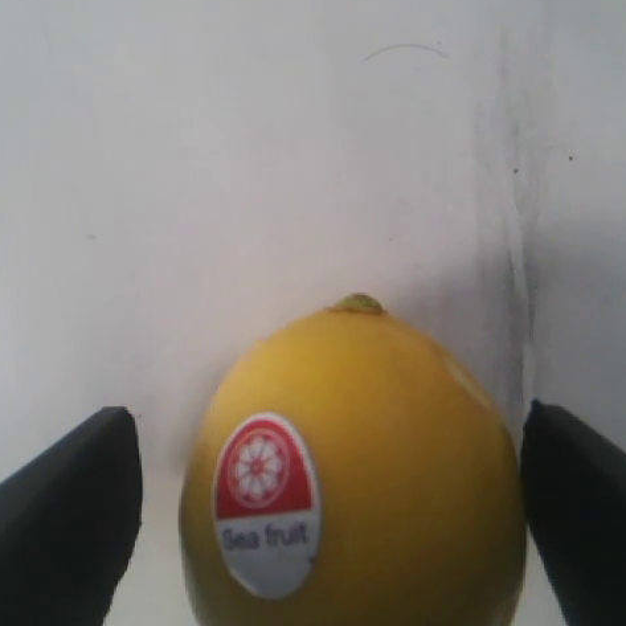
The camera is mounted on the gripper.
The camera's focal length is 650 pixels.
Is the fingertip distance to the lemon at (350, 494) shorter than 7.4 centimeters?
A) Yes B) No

A)

